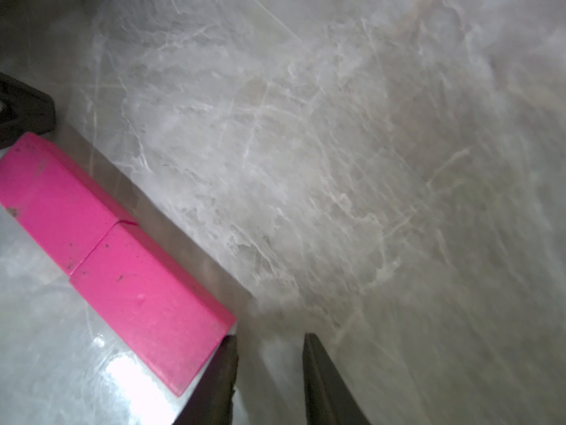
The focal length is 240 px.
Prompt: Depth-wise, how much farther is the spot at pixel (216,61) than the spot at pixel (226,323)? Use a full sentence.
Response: Compared with the spot at pixel (226,323), the spot at pixel (216,61) is farther from the lens by 34 mm.

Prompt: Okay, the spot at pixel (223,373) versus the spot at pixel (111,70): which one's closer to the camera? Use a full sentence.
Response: Comparing the spot at pixel (223,373) and the spot at pixel (111,70), the smaller distance from the camera belongs to the spot at pixel (223,373).

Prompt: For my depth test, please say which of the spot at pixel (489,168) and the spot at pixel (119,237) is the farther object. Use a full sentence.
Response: Of the spot at pixel (489,168) and the spot at pixel (119,237), the one sitting further away is the spot at pixel (489,168).

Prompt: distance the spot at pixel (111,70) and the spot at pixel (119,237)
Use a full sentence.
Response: The distance separating the spot at pixel (111,70) and the spot at pixel (119,237) is roughly 89 mm.

